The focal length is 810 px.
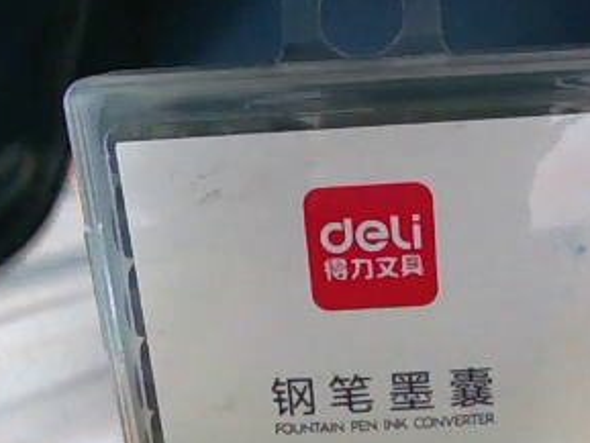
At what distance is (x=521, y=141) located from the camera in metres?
0.068

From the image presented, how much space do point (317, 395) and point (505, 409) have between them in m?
0.018

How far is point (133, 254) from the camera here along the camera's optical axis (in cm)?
7.5

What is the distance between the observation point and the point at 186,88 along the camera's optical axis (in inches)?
2.81

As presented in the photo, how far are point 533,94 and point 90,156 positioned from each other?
39 mm

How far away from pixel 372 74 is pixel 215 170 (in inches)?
0.64

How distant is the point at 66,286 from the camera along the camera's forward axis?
29.55 inches

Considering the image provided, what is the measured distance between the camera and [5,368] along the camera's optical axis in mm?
726

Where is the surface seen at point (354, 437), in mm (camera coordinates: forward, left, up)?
(77, -6, -21)

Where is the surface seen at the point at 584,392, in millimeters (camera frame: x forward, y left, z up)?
(73, -27, -16)

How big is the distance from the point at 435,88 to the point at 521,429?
33 mm

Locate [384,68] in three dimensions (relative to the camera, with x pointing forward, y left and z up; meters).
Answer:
(0.068, -0.008, 0.013)

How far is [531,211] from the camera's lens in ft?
0.227

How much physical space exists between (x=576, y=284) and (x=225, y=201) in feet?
0.107

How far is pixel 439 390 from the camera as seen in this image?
75mm

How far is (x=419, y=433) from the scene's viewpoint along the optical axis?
2.99 inches

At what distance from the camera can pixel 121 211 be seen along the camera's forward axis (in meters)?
0.075
